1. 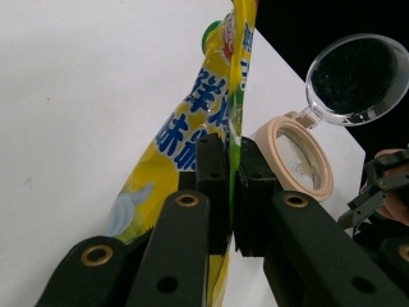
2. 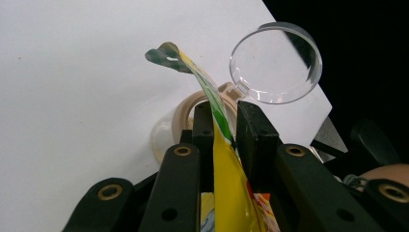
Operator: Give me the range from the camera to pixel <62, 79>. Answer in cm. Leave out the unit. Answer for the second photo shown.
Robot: 23.3
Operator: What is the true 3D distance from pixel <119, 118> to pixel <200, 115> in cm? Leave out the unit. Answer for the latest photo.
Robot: 18.3
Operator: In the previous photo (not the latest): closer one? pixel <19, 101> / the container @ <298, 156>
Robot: pixel <19, 101>
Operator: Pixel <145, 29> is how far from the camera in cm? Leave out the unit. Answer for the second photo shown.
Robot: 30.0
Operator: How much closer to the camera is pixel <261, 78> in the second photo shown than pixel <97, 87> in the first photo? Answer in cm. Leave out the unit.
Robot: 5.3
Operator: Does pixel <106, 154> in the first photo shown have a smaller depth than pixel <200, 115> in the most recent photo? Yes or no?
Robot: no
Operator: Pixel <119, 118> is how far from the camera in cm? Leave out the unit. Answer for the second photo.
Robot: 25.3
